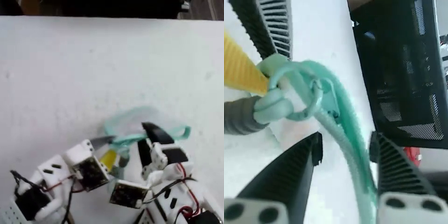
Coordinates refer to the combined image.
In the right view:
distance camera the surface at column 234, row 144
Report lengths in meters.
Estimated at 0.247 meters.
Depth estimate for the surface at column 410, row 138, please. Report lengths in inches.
Approximately 25.9 inches.
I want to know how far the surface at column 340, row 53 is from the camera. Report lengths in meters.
Estimated at 0.487 meters.
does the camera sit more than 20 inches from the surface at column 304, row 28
no
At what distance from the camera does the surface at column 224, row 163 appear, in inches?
Estimated at 9.3 inches.
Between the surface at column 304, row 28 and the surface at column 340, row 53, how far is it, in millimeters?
Roughly 117 millimeters.
